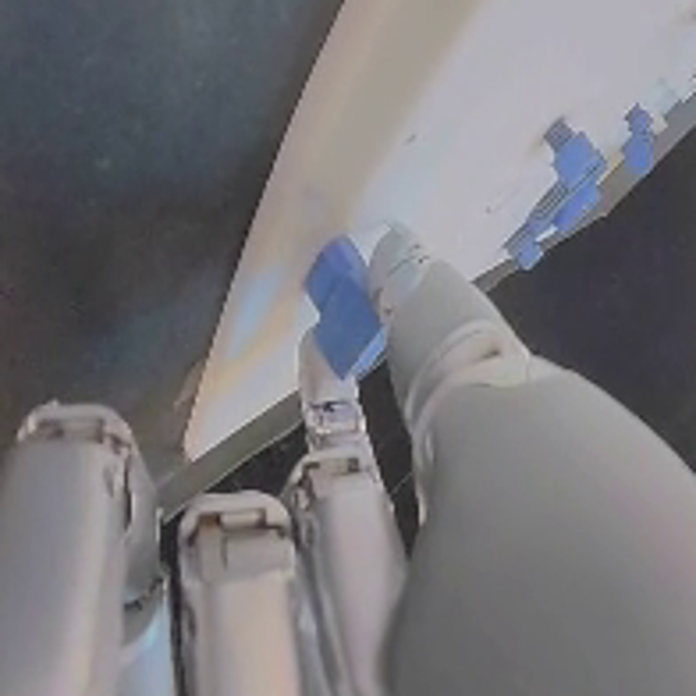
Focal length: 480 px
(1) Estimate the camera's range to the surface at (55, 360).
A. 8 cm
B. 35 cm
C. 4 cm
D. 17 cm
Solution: A
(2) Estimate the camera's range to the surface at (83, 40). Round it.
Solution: 5 cm
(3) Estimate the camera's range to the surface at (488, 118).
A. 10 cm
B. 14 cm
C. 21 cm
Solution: A
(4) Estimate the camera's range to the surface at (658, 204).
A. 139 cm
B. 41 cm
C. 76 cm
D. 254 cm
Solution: C
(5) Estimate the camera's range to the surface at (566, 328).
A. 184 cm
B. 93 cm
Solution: B
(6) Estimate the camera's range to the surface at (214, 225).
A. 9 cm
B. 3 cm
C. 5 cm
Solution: A
